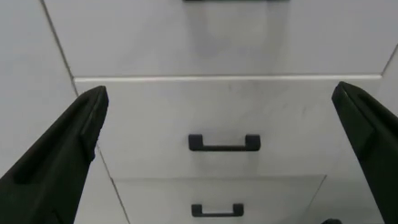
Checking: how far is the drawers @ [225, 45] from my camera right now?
~33.4 cm

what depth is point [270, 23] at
~31.8 cm

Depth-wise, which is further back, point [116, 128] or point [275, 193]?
Point [275, 193]

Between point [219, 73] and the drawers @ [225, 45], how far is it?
~3.9 cm

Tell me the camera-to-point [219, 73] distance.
~35.9 cm

